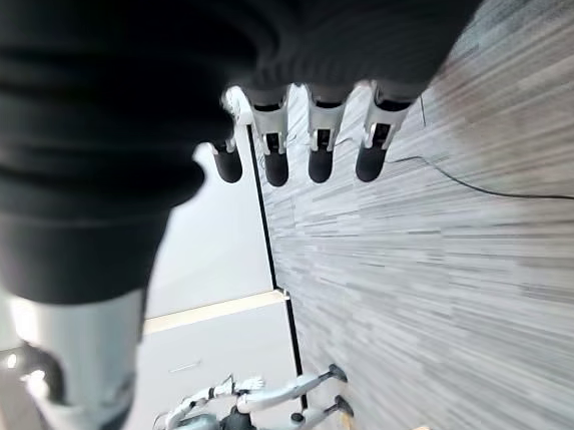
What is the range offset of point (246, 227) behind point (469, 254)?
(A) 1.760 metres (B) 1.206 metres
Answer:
A
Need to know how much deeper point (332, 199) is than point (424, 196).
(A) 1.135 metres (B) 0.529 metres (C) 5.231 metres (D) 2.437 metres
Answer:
B
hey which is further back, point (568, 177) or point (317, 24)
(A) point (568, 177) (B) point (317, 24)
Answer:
A
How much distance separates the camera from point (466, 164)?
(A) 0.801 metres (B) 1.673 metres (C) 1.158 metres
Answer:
A
